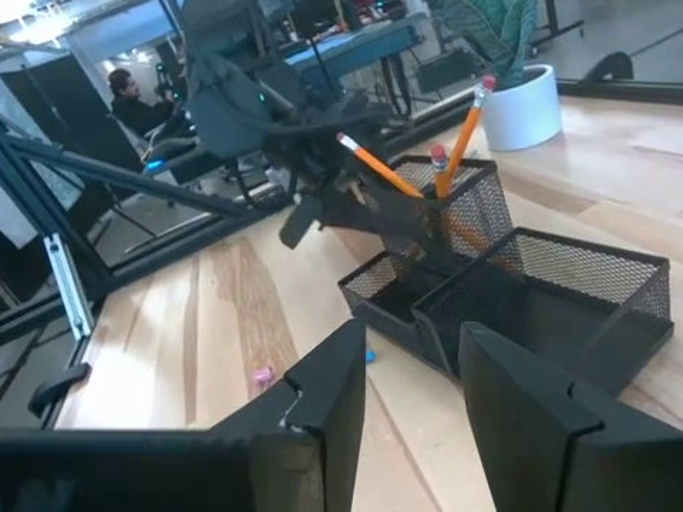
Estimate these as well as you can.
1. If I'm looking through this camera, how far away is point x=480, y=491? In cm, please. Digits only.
22.4
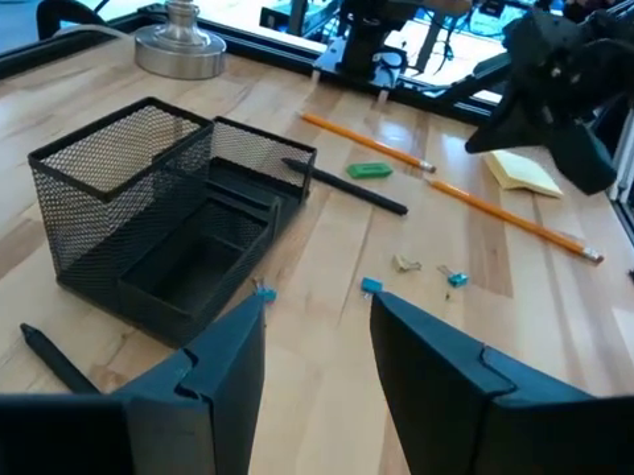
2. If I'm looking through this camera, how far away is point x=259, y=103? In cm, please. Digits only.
55.9
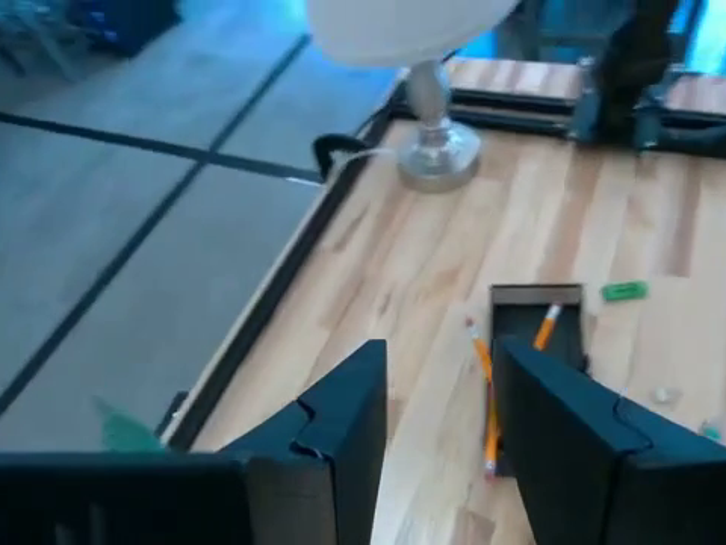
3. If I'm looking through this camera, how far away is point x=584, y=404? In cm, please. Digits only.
6.9
